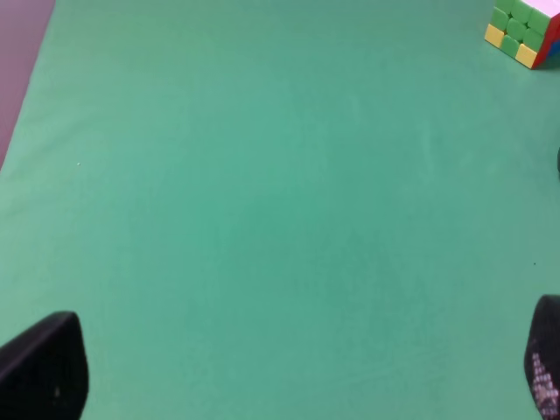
Measure the straight-line distance from the point at <114, 190> to the cube at pixel <524, 32>. Use a full sentence.
The distance of the point at <114, 190> from the cube at pixel <524, 32> is about 36.7 cm.
Camera distance of the cube at pixel <524, 32>? Use a full sentence.
In this image, the depth of the cube at pixel <524, 32> is roughly 45.4 cm.
depth check: the point at <421, 315> vs the point at <402, 38>, which is farther
Use a full sentence.
Of the point at <421, 315> and the point at <402, 38>, the one with the larger depth is the point at <402, 38>.
How far away from the viewer does the point at <65, 222> sit? Use a full sentence.
Seen from the camera, the point at <65, 222> lies at a depth of 41.6 cm.
What's the depth of the point at <266, 231> in this frame? Use a full sentence.
The point at <266, 231> appears at a camera distance of 40.1 cm.
quick q: the point at <290, 360> farther from cam than the point at <114, 190>?
nope
What distance separates the point at <237, 173> from the camera? Use a full sentence.
In this image, the depth of the point at <237, 173> is roughly 43.2 cm.
